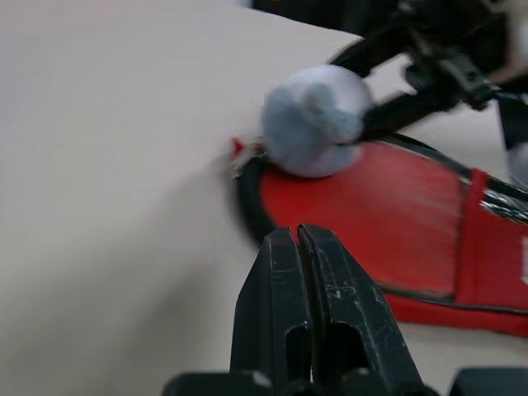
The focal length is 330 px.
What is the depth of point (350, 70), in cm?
20.4
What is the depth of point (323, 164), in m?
0.211
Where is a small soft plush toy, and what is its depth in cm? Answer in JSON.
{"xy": [314, 111], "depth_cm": 18.3}
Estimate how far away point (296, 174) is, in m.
0.224
